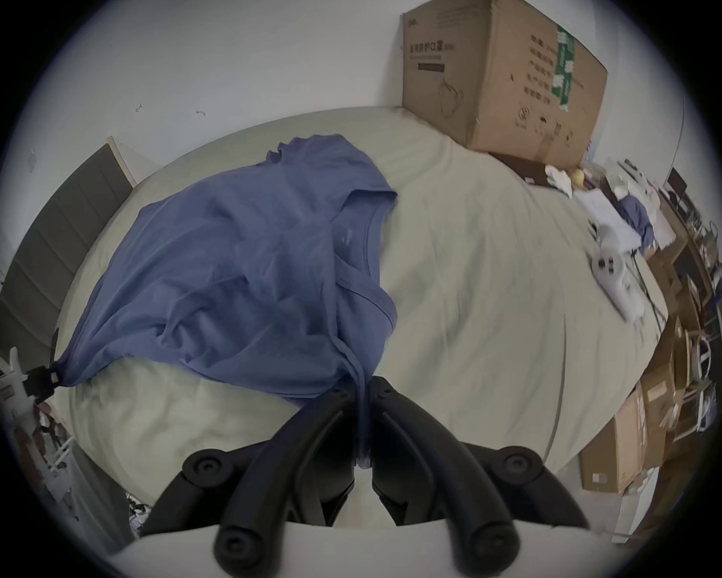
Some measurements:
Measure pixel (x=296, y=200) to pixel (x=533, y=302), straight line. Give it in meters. approximately 0.303 m
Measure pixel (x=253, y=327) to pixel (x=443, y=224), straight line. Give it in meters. approximately 0.242 m
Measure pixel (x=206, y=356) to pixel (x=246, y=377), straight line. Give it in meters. approximately 0.051 m
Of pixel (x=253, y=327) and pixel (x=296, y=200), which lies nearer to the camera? pixel (x=253, y=327)
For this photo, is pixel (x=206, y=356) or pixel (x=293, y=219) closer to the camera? pixel (x=206, y=356)
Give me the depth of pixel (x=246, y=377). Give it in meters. approximately 0.140 m
